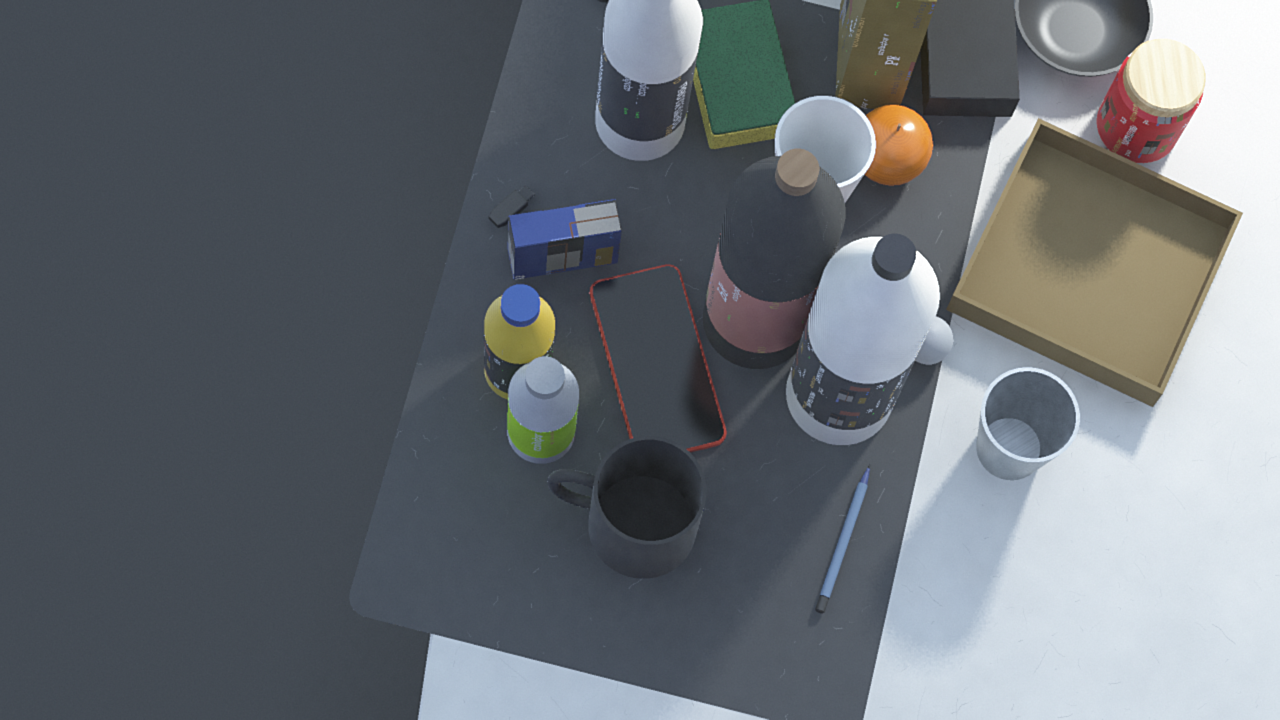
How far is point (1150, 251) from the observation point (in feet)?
7.288

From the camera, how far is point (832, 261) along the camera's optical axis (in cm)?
194.9

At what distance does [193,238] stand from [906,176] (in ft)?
3.276

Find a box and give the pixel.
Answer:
[564,239]

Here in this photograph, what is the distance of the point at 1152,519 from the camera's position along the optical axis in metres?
2.147

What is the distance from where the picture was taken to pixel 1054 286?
7.238 ft

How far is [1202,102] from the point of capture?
2.274 metres

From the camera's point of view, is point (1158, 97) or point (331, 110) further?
point (331, 110)

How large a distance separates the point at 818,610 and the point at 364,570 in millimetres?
359

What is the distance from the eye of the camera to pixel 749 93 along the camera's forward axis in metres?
2.213

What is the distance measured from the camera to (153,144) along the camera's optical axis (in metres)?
2.933

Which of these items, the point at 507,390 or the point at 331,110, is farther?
the point at 331,110

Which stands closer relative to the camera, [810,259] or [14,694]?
[810,259]

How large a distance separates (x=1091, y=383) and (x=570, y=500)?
44.4 cm

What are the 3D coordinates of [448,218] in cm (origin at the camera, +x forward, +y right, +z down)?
(292.4, -21.1, -15.6)

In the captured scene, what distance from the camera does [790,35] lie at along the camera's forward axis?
227.2 centimetres

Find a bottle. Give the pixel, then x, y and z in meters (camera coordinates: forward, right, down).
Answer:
(542, 410), at (2.031, -0.074, 0.039)

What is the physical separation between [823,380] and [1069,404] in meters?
0.206

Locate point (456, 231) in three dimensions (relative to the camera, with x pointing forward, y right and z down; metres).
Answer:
(2.196, -0.151, -0.106)
